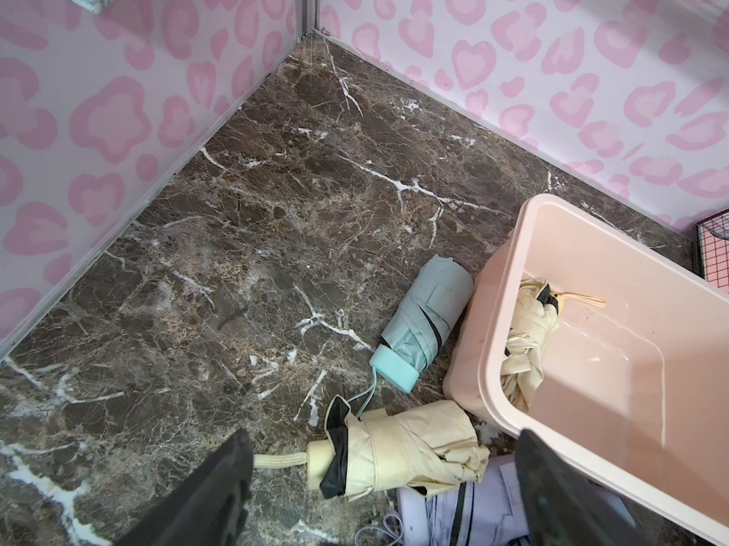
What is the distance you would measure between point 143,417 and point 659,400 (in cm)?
56.4

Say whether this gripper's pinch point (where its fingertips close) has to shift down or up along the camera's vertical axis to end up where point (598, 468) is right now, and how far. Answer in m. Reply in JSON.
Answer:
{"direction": "down", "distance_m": 0.083}

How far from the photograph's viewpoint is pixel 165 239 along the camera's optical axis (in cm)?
36.9

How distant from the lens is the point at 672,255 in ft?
1.623

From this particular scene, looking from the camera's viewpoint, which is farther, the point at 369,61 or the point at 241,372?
the point at 369,61

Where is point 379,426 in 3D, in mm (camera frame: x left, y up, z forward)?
(-15, -136, 291)

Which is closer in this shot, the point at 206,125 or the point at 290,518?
the point at 290,518

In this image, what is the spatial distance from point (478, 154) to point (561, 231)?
0.244 metres

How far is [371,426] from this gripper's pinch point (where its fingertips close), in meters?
0.215

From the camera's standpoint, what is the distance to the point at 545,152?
0.540 meters

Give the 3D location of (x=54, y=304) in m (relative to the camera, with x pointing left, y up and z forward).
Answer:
(0.312, -0.029, 0.329)

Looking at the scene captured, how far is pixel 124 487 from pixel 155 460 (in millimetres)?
27

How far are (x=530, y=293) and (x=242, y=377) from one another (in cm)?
33.8

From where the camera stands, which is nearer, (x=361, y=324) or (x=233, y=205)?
(x=361, y=324)

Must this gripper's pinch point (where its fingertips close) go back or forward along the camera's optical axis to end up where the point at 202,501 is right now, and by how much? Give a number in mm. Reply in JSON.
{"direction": "back", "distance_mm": 28}

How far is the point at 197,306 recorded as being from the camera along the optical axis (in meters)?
0.348

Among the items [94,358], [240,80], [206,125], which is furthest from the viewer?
[240,80]

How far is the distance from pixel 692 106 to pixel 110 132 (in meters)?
0.751

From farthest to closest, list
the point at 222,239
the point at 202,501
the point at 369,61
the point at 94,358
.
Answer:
the point at 369,61, the point at 222,239, the point at 94,358, the point at 202,501

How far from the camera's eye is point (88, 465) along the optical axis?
28.5 cm

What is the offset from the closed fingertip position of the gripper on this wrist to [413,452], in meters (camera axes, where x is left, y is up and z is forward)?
(-0.039, -0.101, 0.178)

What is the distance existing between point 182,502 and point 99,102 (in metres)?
0.414

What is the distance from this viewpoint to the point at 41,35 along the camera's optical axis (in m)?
0.271

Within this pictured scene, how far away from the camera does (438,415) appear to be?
29.5cm

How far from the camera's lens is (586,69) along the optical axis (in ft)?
1.405

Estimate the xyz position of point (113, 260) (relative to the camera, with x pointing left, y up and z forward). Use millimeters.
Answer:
(273, 12, 352)

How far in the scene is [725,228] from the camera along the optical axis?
1.636 ft
